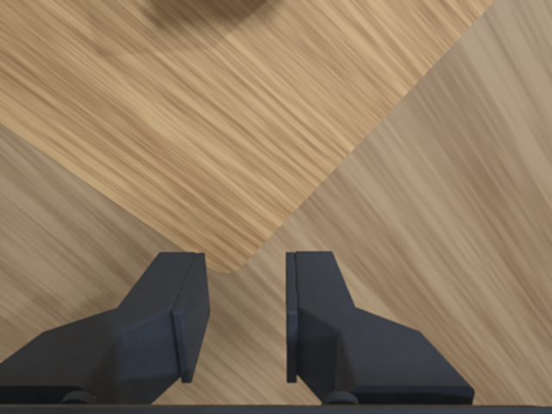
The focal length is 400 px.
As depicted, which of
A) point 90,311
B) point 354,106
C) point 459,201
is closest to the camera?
point 354,106

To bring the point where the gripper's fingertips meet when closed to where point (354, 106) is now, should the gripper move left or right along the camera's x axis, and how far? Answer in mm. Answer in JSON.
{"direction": "right", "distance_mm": 51}

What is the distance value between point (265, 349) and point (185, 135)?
0.525ft

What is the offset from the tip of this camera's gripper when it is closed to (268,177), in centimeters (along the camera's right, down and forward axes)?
(0.3, -3.7, 12.7)

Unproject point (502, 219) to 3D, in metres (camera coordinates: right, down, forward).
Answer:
(0.141, 0.008, 0.245)

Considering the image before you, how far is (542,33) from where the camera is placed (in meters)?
0.205

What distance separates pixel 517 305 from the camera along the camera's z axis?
10.67 inches

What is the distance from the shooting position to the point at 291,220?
0.243m

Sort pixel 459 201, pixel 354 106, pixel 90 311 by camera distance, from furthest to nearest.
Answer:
pixel 90 311
pixel 459 201
pixel 354 106

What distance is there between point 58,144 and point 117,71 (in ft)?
0.180

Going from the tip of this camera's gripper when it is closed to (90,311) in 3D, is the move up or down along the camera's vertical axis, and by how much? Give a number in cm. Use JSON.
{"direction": "down", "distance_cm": 5.1}

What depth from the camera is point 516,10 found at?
0.200 m

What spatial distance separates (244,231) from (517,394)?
24.9 centimetres

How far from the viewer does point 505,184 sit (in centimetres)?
23.6

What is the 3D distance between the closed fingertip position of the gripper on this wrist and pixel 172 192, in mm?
142

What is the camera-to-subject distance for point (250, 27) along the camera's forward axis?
0.654 ft

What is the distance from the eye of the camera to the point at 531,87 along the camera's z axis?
0.705 ft

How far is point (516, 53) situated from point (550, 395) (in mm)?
260

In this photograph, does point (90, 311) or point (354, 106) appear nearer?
point (354, 106)

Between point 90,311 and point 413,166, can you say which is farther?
point 90,311

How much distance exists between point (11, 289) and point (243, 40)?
21.6 cm

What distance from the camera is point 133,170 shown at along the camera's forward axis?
0.227m

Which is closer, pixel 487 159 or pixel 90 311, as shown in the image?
pixel 487 159

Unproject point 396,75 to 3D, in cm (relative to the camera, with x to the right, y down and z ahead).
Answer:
(6.4, -7.0, 21.0)

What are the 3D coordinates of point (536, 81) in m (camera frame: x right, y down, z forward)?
(0.141, -0.068, 0.214)

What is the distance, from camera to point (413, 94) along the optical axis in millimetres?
215

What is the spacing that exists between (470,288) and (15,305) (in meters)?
0.303
